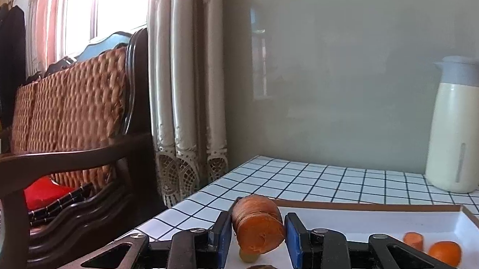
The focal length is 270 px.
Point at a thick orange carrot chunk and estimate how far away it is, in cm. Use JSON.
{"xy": [257, 227], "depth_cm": 13.1}
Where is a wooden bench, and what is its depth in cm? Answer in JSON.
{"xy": [60, 135], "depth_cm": 89.9}
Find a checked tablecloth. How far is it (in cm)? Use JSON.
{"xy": [331, 179], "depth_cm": 55.1}
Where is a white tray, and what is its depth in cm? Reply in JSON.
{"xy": [375, 218], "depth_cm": 33.0}
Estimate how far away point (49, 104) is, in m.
0.996
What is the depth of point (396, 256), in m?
0.083
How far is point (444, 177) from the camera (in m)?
0.446
